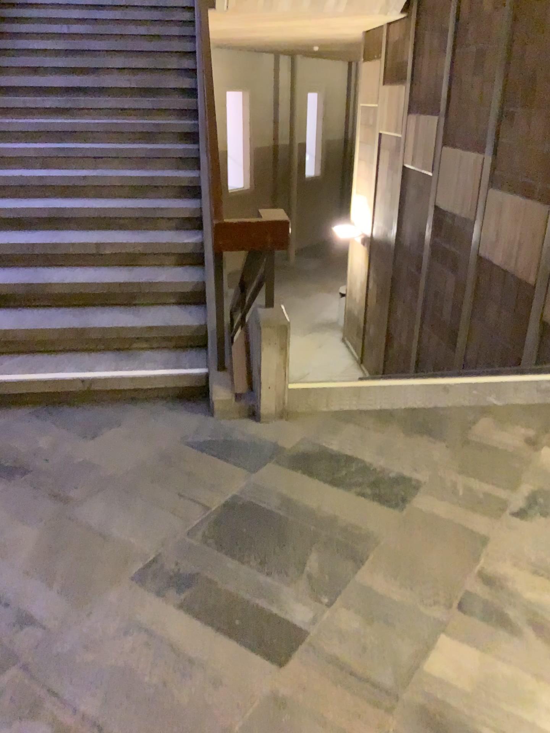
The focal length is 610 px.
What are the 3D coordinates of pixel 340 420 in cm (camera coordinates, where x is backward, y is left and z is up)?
(-295, -32, -30)

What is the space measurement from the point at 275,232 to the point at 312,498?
1.10m

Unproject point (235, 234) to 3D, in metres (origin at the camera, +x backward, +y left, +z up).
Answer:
(-2.60, 0.17, 0.52)

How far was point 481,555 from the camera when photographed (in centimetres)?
207

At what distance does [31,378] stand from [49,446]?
484 mm

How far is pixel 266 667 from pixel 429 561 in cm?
68

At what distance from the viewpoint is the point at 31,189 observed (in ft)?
13.6

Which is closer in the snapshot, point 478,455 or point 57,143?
point 478,455

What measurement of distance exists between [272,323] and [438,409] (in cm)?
100

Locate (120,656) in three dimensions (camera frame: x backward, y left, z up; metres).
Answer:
(-1.67, 0.42, -0.81)

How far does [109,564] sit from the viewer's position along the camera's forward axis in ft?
6.59

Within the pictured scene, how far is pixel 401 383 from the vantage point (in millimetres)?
3359

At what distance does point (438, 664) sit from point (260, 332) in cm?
152

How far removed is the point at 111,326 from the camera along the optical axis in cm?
335

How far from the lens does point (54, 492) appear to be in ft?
7.81

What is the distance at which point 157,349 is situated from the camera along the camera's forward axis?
3295 millimetres

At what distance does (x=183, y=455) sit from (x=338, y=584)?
0.96 metres

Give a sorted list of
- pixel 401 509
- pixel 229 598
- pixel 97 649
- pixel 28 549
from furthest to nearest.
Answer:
1. pixel 401 509
2. pixel 28 549
3. pixel 229 598
4. pixel 97 649

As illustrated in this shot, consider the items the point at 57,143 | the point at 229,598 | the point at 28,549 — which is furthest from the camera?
the point at 57,143

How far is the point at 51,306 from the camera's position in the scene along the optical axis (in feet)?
11.3

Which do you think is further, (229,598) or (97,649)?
(229,598)

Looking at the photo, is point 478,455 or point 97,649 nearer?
point 97,649

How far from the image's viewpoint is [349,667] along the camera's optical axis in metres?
1.66
